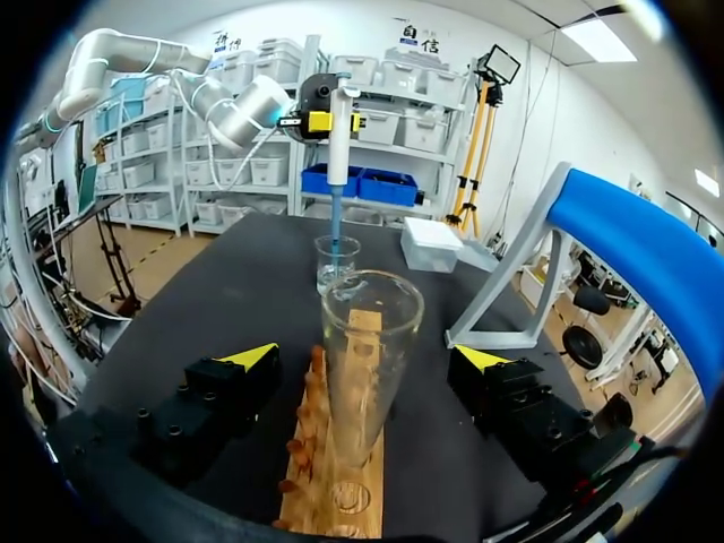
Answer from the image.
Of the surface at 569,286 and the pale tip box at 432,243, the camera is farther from the surface at 569,286.
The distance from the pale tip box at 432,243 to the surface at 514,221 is 2.45 m.
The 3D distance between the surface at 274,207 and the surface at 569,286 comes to 3.35 m.
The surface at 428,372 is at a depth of 0.27 m.
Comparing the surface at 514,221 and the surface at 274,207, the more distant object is the surface at 514,221.
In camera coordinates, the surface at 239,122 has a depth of 0.36 m.
